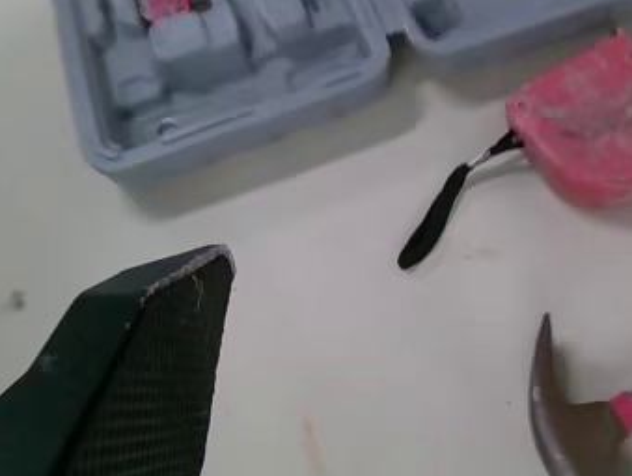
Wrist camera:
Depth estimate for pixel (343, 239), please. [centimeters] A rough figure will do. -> 27 centimeters.
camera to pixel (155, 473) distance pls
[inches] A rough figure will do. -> 3 inches.
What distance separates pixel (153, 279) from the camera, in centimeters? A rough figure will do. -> 9 centimeters.
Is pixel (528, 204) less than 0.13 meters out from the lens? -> No.
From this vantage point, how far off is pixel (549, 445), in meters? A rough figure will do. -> 0.21 meters.
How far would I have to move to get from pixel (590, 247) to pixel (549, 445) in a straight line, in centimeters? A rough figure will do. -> 7 centimeters.
